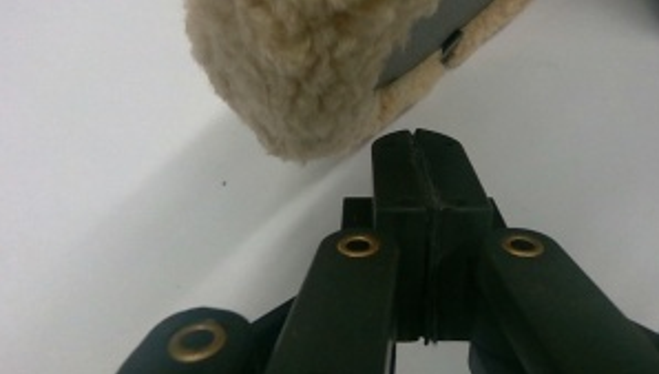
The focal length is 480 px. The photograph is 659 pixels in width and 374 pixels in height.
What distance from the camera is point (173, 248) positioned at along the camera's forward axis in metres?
0.142

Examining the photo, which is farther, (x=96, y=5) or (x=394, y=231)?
(x=96, y=5)

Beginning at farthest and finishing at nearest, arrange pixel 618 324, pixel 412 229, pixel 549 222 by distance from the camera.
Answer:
pixel 549 222
pixel 412 229
pixel 618 324

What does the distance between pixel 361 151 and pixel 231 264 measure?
0.162 ft

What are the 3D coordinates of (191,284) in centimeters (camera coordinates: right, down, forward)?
(-3.8, 2.7, 13.8)

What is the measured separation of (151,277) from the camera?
0.459 feet

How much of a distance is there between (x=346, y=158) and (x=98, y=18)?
105 mm

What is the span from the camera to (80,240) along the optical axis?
0.482ft

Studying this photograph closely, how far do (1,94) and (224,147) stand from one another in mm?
80

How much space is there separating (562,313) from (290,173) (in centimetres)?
9.8

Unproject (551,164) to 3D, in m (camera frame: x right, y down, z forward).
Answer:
(0.066, -0.007, 0.136)

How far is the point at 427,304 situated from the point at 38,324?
0.112 metres

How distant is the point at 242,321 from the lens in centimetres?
6.7

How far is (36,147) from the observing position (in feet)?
0.528

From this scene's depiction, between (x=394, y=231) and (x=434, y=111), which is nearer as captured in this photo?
(x=394, y=231)

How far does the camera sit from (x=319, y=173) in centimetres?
14.5

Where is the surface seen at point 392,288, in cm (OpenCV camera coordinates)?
(0.9, 1.5, 6.9)

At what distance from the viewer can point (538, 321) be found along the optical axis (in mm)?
59

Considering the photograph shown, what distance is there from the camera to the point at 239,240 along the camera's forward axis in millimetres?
141

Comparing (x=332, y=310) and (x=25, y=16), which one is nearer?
(x=332, y=310)

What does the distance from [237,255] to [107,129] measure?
6.2 cm

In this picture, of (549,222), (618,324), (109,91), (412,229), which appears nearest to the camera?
(618,324)

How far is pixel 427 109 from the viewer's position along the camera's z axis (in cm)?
14.8
